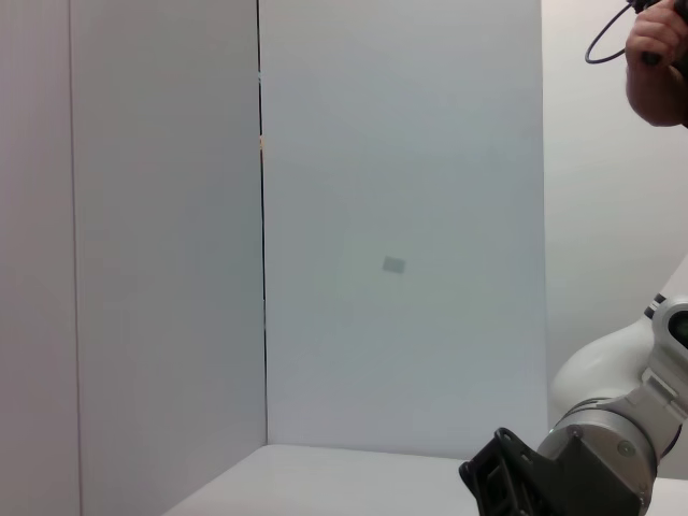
> Between the spot at x=353, y=186 and the spot at x=571, y=199, how far is it, in centimetres? No need to be exact. Number only.
73
> the spot at x=616, y=195 vs the spot at x=284, y=360, which is further away
spot at x=616, y=195
> How far off is the spot at x=493, y=134 from whoever took this picture, in centimetres? No need to be exact. Number only.
89
> Tell me which of the spot at x=571, y=199 and the spot at x=353, y=186 is more distant from the lens.
spot at x=571, y=199
